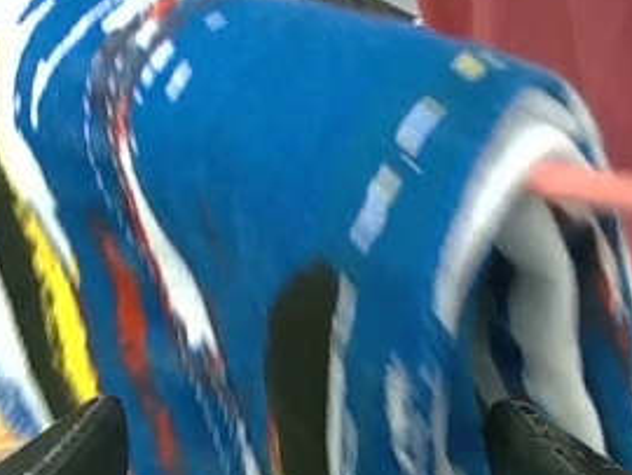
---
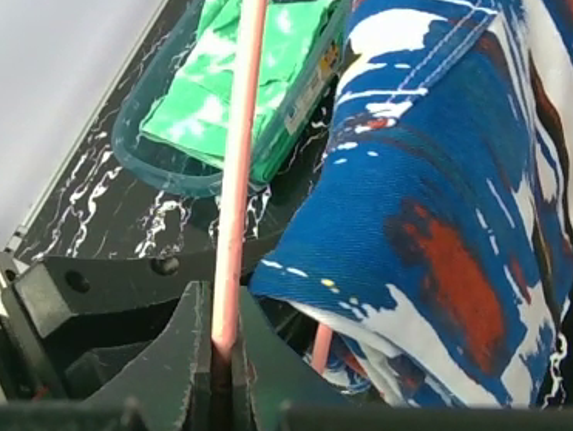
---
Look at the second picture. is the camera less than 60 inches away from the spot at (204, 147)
Yep.
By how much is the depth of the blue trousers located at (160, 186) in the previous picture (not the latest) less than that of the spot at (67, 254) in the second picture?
27.5 inches.
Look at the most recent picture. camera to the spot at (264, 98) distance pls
28.6 inches.
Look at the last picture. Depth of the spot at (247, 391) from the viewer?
3.1 inches.
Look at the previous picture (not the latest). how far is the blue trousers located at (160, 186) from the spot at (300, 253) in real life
1.1 inches.
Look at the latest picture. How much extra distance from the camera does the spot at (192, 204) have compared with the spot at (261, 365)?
27.0 inches.
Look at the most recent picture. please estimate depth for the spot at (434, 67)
8.6 inches.
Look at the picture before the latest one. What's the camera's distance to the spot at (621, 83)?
15.0 inches.
